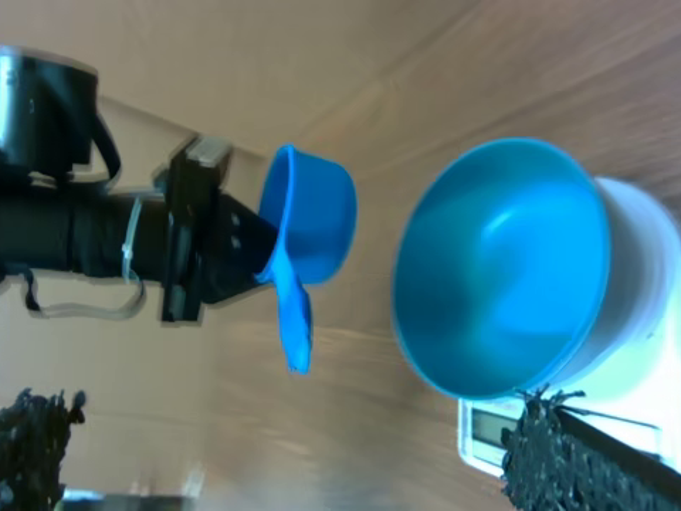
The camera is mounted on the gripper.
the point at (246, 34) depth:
61.8 cm
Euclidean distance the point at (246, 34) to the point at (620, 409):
59.3 cm
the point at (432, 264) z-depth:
38.3 cm
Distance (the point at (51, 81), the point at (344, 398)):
44.6 cm
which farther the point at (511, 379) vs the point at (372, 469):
The point at (372, 469)
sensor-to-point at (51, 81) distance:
23.4 cm
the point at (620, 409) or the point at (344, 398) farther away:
The point at (344, 398)
